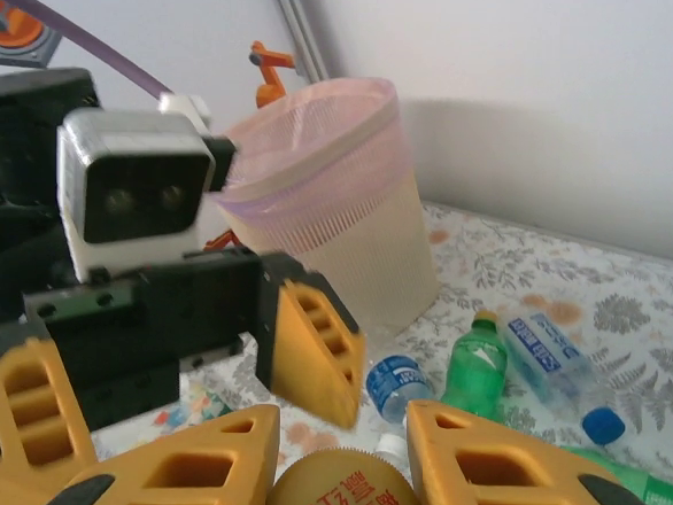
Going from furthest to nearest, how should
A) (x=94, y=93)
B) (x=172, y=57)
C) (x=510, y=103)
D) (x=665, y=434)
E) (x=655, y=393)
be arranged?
1. (x=172, y=57)
2. (x=510, y=103)
3. (x=655, y=393)
4. (x=665, y=434)
5. (x=94, y=93)

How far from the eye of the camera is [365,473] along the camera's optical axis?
85mm

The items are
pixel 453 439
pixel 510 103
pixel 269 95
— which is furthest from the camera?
pixel 269 95

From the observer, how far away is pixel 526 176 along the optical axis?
70.7cm

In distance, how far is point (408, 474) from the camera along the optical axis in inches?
17.41

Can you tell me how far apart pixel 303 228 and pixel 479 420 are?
41.5cm

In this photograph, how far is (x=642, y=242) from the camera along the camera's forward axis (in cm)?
62.0

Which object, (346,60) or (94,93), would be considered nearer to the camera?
(94,93)

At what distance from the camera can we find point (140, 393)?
0.642 ft

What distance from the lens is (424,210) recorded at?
85.0 centimetres

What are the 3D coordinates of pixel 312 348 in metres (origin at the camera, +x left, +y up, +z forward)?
(0.010, -0.040, 0.187)

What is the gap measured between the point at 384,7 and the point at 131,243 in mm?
692

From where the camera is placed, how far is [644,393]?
44.3 cm

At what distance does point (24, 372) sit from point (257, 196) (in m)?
0.33

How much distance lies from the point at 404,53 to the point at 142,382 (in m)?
0.71

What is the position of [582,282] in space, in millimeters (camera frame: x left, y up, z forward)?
(-319, -39, 579)

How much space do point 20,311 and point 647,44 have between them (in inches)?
24.06

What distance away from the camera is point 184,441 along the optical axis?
7.4cm

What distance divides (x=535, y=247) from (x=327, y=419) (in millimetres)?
568

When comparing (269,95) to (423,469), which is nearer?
(423,469)

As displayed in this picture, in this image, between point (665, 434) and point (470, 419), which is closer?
point (470, 419)

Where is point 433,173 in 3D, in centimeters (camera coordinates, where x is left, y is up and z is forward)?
(-18.9, 15.3, 88.2)

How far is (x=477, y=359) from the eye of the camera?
1.564ft
